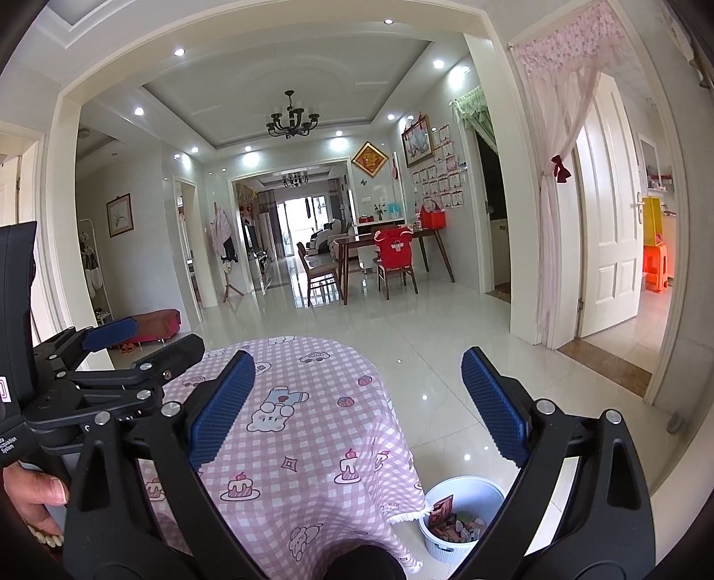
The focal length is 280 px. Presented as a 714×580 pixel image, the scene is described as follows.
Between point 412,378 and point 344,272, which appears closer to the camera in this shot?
point 412,378

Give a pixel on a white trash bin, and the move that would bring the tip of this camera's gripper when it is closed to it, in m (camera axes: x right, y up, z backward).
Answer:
(469, 495), offset (0.315, -0.605, -0.425)

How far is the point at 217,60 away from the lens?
154.0cm

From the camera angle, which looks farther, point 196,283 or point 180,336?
point 196,283

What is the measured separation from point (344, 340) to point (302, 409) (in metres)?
1.781

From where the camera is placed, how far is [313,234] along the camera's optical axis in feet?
15.840

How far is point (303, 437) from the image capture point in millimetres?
374

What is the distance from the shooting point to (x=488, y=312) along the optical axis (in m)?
2.215

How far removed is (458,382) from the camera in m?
1.400

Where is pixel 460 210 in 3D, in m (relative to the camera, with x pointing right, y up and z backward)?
(1.087, 0.695, -2.801)

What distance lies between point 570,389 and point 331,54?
3100mm

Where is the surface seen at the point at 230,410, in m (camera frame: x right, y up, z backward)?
(-0.049, -0.051, -0.086)

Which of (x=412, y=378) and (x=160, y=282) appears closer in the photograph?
(x=412, y=378)

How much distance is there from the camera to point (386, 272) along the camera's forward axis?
3041 mm

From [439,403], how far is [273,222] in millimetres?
4365

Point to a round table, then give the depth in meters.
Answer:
[313,428], 0.392 meters

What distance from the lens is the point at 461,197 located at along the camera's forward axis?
2722mm

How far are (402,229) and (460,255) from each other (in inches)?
29.22

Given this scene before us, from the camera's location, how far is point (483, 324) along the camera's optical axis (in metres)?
2.022
